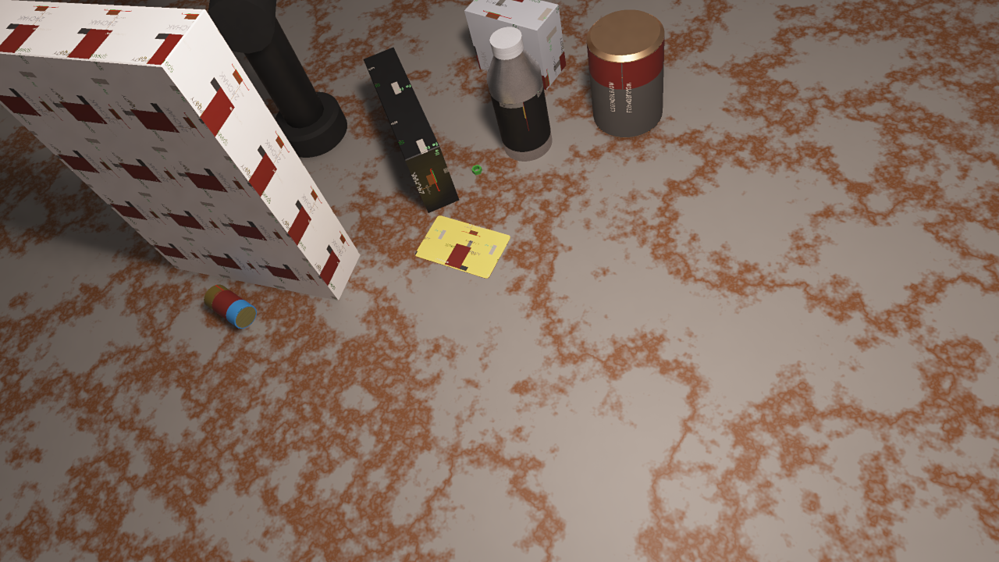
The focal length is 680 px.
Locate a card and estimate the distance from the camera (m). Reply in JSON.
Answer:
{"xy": [463, 247], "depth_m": 0.690}

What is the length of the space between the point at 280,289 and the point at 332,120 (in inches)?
8.22

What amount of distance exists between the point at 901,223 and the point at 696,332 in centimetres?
21.5

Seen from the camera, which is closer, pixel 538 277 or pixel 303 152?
pixel 538 277

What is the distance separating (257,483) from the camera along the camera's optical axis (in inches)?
23.45

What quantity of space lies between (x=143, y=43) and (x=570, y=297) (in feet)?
1.30

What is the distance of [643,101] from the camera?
2.238ft

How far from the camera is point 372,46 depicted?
2.919 feet

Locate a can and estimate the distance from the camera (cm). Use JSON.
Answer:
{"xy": [627, 72], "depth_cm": 64.8}

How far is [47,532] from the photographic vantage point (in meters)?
0.61

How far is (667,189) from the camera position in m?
0.68

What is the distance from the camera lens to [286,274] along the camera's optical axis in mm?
666

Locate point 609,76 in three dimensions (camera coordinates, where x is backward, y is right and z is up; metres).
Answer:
(-0.658, 0.106, 0.198)

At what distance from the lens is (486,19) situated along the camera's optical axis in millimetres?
748

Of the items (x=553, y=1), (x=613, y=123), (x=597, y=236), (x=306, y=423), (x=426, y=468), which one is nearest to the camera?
(x=426, y=468)

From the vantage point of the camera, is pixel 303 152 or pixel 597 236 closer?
pixel 597 236

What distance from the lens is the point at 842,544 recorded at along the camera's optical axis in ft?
1.60

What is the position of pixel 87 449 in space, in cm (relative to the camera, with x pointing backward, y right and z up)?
(-64.6, -39.1, -15.9)

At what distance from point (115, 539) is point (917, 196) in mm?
781
